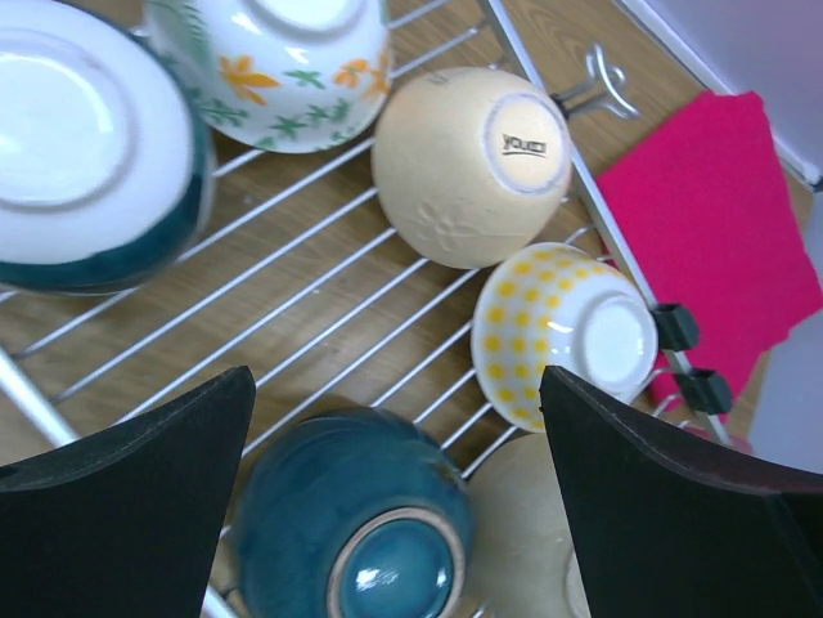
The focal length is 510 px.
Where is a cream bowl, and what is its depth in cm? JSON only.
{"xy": [470, 160], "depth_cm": 23.2}
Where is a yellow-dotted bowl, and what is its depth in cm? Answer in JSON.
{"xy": [560, 335], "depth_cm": 26.5}
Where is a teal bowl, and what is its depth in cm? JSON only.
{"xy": [349, 516], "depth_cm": 20.0}
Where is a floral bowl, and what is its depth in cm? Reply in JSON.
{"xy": [277, 58], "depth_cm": 21.0}
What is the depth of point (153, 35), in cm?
22.6
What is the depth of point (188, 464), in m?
0.109
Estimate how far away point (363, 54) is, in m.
0.228
